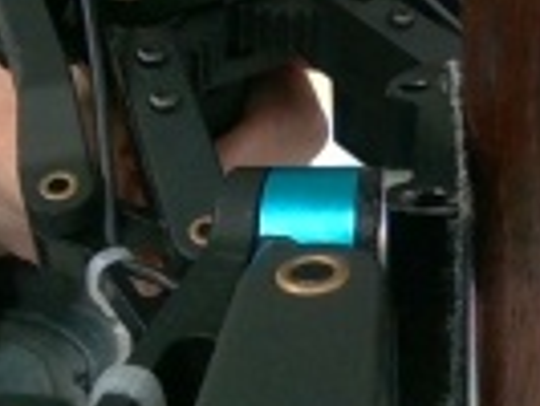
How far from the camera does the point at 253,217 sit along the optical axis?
0.281 ft

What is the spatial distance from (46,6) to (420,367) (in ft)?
0.34

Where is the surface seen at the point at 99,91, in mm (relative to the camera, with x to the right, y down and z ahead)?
(-27, -19, 150)

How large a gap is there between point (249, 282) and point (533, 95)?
0.102 ft

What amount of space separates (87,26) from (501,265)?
9.1 cm

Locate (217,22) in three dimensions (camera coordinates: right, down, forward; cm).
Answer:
(-1.0, -3.4, 16.7)

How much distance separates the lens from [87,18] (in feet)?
0.51

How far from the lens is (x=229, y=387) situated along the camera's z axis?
6.0cm

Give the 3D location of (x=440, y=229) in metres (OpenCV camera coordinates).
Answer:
(0.015, 0.002, 0.077)

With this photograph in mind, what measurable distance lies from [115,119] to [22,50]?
0.72 inches

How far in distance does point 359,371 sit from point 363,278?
1.1 cm

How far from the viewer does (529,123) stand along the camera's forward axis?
81 millimetres

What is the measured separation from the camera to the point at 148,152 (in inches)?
5.53

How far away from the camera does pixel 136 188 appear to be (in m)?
0.15

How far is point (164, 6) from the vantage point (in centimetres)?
15.9

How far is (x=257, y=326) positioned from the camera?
6.5cm

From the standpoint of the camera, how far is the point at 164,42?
0.15 meters
